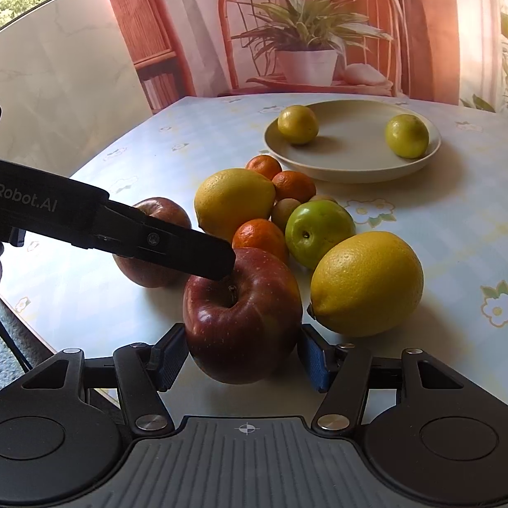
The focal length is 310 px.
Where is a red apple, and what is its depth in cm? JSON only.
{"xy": [242, 322], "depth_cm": 11.6}
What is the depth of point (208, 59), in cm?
64.9
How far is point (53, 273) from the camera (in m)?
0.283
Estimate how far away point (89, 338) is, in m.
0.211
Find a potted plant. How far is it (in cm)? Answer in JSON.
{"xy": [306, 33], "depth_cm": 50.0}
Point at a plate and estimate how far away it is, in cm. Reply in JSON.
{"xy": [350, 150], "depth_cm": 30.5}
